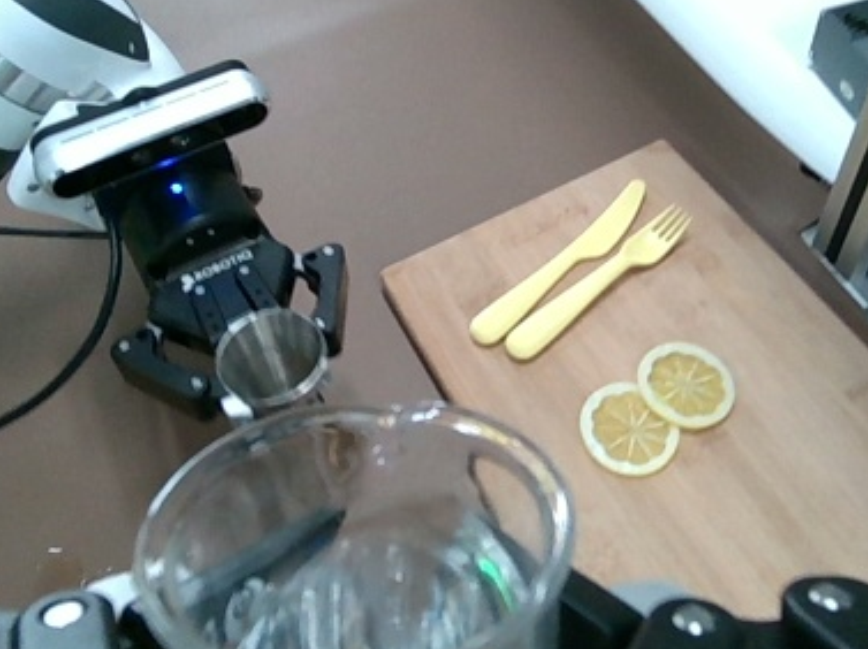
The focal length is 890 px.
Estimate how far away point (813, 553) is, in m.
0.475
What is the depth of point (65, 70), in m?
0.471
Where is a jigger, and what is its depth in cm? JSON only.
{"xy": [277, 362], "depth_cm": 41.2}
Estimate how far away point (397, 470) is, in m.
0.148
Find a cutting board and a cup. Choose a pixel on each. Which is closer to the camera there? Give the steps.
Cutting board: at (811, 475), depth ≈ 50.2 cm
Cup: at (351, 576), depth ≈ 14.3 cm
Depths: 14.3 < 50.2
Closer: cup
